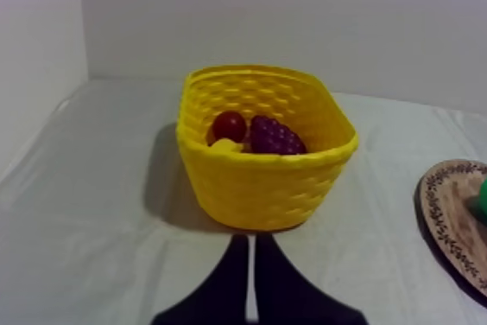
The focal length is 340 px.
<question>Does the basket fit in 10 cm of space side to side?</question>
<answer>No</answer>
<question>Report the depth value at the basket.</question>
<answer>About 30.5 cm</answer>
